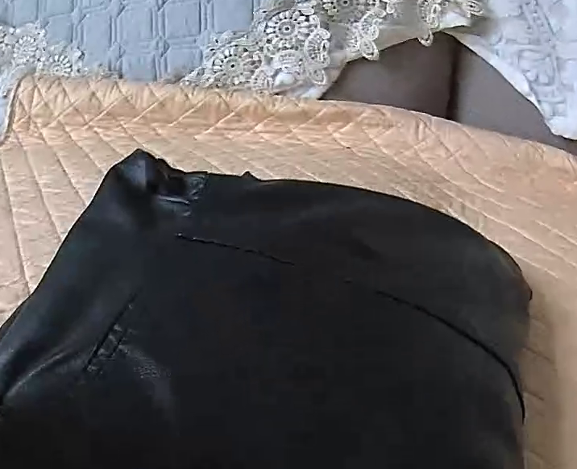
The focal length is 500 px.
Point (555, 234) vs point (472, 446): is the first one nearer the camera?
no
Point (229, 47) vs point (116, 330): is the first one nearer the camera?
no
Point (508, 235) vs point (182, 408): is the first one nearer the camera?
no
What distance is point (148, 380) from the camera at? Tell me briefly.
Point (148, 380) sits about 5.3 in away.
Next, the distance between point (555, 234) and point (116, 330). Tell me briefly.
Looks like 14.3 in.
